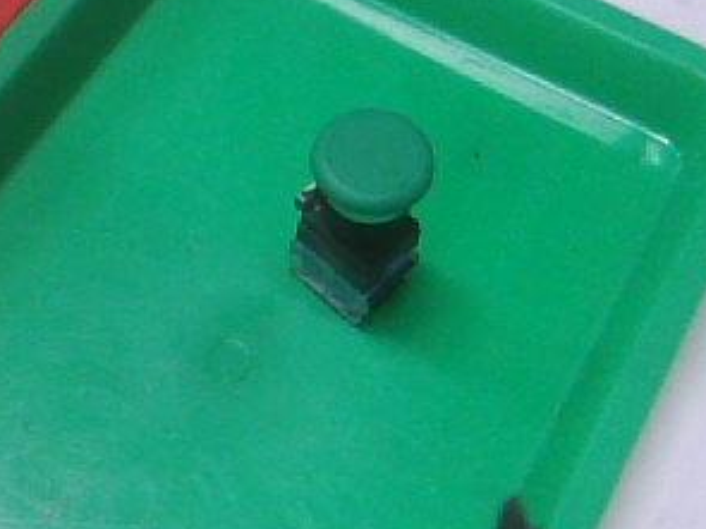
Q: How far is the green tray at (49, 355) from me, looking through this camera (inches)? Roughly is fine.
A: Around 16 inches
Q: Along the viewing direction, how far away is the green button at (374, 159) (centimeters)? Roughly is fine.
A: Around 36 centimeters
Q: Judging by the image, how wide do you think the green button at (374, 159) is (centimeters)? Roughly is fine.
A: Around 4 centimeters
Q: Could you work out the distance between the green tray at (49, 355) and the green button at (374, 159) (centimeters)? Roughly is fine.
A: Around 13 centimeters
